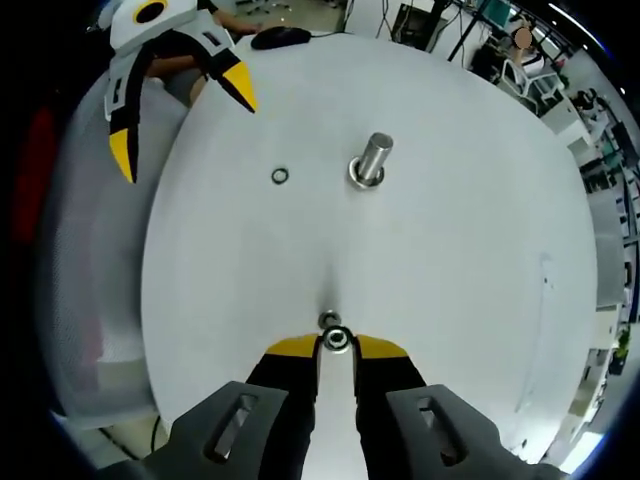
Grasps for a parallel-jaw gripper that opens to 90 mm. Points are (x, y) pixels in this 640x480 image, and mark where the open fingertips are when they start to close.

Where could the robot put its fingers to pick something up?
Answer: [[350, 135], [392, 192]]

